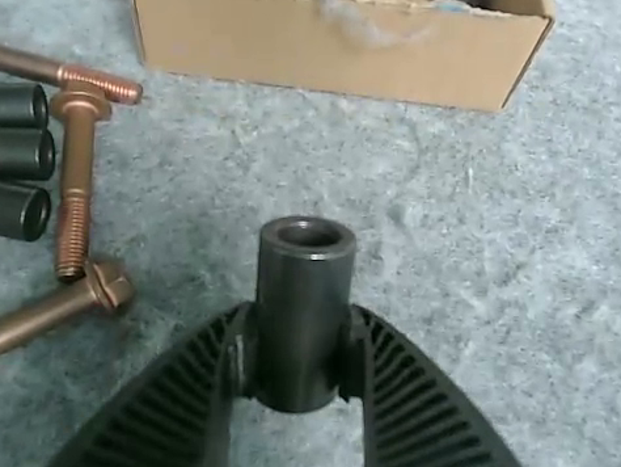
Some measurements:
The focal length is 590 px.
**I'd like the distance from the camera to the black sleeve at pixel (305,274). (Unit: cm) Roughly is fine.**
12

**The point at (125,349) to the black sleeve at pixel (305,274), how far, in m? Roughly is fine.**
0.09

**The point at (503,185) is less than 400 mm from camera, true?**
yes

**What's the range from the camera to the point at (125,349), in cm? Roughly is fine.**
18

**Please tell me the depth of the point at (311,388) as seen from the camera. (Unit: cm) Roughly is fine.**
12

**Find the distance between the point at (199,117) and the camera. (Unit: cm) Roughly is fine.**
23

